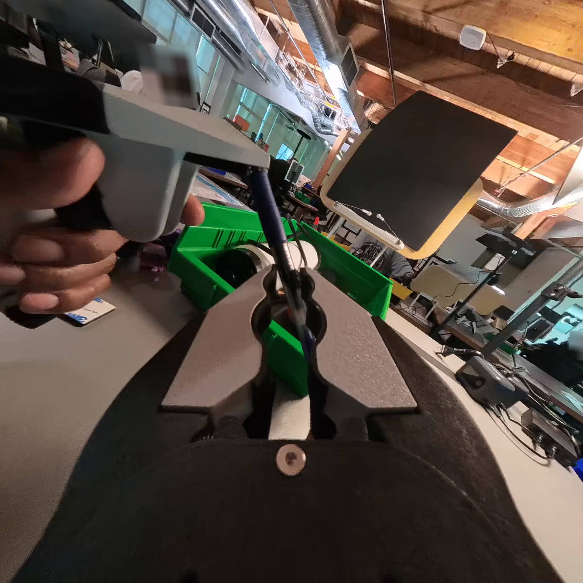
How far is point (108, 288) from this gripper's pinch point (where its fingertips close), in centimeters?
18.7

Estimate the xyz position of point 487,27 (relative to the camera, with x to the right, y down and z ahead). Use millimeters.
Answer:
(1926, -2591, 2403)

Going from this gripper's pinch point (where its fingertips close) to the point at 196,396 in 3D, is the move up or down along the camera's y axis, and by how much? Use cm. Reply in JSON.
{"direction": "down", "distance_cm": 4.3}

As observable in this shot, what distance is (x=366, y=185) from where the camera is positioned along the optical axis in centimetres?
63.8

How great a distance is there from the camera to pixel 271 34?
196.79 inches

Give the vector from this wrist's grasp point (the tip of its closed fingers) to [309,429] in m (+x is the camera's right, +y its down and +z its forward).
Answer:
(0.018, 0.136, 0.062)

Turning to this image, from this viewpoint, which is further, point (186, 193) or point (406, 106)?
point (406, 106)

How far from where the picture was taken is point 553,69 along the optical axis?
2.81 m

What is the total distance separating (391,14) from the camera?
334.6 centimetres

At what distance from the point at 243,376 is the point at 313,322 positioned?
0.04 metres

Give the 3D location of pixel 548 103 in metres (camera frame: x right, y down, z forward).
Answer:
(3.279, -2.396, 3.120)

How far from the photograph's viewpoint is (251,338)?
85 mm

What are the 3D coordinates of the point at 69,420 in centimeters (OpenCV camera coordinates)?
(-12.4, 7.2, 13.7)

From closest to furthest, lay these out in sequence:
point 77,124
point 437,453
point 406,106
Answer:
point 437,453, point 77,124, point 406,106

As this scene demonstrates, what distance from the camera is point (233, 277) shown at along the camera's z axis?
28.0 cm

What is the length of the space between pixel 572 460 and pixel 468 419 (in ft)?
1.97

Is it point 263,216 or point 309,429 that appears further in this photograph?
point 309,429

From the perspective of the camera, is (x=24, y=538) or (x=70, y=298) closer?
(x=24, y=538)

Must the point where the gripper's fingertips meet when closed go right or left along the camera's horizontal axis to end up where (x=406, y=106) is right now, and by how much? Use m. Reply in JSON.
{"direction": "right", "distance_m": 0.317}

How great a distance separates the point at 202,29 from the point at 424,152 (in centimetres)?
693.6

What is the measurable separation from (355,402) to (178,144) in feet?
0.37

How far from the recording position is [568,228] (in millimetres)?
4173

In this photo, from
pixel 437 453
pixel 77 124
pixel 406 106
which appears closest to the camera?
pixel 437 453

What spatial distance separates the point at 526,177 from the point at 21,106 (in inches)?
264.72

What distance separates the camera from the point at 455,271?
154.8 centimetres

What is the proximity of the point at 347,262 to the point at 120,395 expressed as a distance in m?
0.44

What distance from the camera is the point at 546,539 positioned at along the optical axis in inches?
9.94
